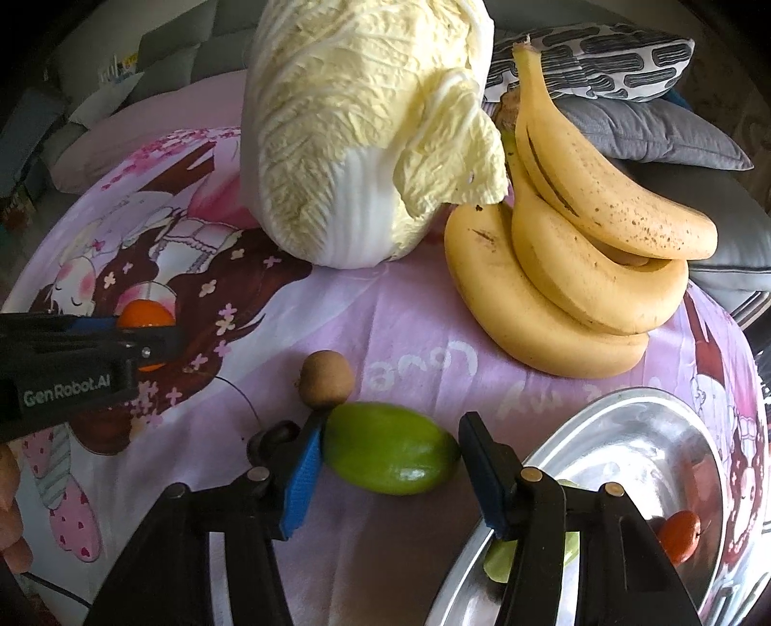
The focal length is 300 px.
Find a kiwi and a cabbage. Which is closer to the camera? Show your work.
Kiwi: at (327, 379), depth: about 12.2 cm
Cabbage: at (366, 130), depth: about 8.0 cm
Depths: 8.0 < 12.2
Closer: cabbage
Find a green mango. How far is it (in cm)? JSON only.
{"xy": [388, 448], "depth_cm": 9.7}
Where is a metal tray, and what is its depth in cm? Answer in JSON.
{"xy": [627, 434], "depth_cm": 12.4}
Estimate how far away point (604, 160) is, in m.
0.09
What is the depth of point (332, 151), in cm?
8.7
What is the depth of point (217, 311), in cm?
15.4
